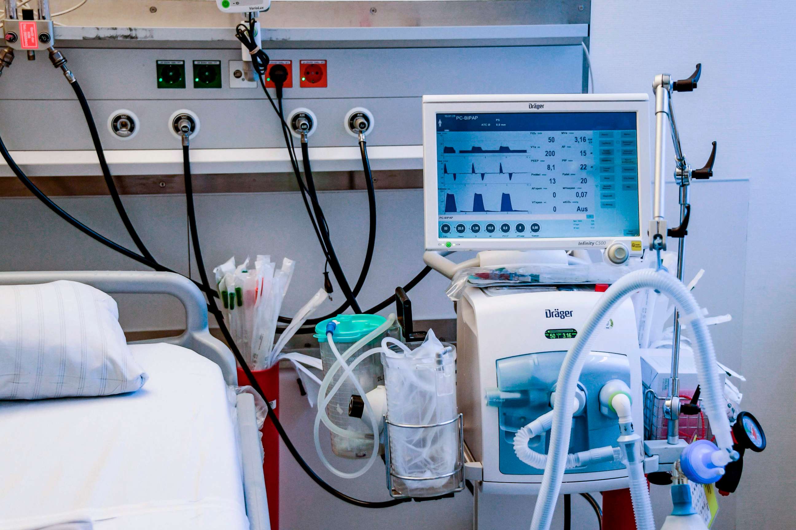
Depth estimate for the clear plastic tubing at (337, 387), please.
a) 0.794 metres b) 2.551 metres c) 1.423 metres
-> c) 1.423 metres
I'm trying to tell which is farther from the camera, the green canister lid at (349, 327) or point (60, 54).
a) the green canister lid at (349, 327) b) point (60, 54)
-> b) point (60, 54)
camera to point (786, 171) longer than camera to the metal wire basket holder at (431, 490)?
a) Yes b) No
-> a) Yes
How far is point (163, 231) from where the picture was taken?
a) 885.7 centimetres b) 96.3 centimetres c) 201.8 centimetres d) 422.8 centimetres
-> c) 201.8 centimetres
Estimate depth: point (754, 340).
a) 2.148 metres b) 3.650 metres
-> a) 2.148 metres
